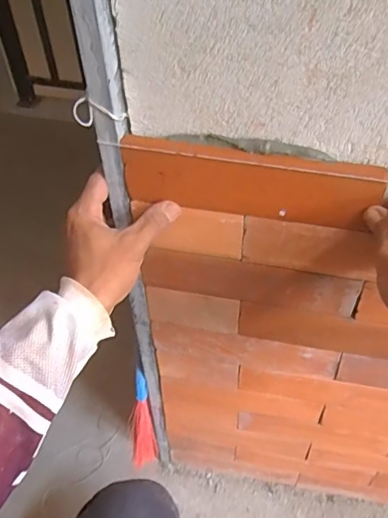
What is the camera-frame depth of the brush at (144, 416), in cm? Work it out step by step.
Opposite edges: (139, 366), (144, 466)
True span parallel to the image plane ≈ 14.8 cm
Span in pixels = √((144 − 139)² + (466 − 366)²) = 100 px
Focal length ≈ 480 px
Distance = focal length × true span / span in pixels = 480 × 14.8 / 100 = 71.0 cm
